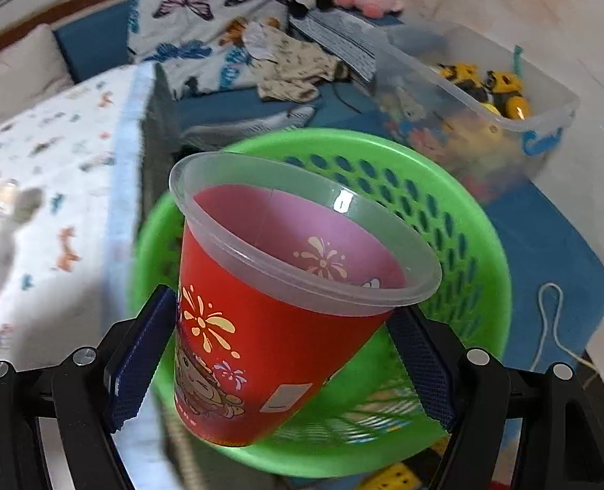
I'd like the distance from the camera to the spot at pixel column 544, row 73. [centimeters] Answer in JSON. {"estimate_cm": 50.5}
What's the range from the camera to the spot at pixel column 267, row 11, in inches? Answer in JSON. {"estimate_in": 37.7}
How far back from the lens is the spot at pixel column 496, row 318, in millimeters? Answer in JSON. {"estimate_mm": 194}
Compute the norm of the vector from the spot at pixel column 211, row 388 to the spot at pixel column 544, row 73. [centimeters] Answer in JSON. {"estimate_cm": 81.2}
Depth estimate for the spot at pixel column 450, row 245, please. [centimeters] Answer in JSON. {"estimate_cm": 26.4}
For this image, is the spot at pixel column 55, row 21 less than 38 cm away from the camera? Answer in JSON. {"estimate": false}
